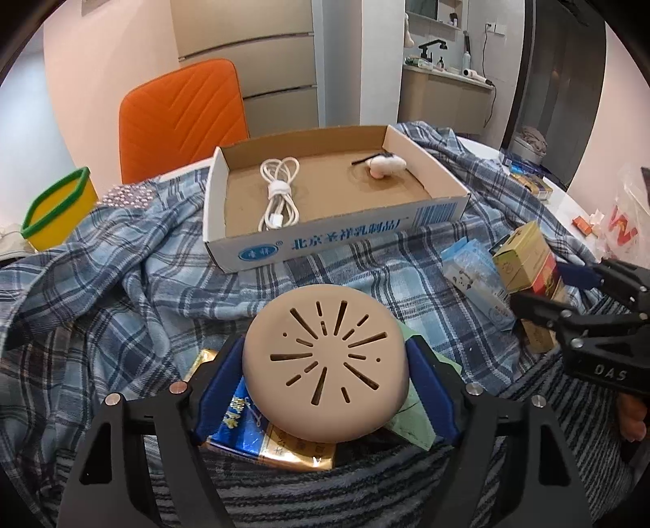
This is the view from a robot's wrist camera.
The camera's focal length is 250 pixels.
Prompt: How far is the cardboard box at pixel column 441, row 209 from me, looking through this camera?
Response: 8.1 inches.

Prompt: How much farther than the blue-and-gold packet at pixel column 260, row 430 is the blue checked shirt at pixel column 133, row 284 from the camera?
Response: 2.6 inches.

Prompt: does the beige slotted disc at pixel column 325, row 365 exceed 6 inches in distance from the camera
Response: No.

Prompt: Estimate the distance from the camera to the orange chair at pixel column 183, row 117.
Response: 17.0 inches.

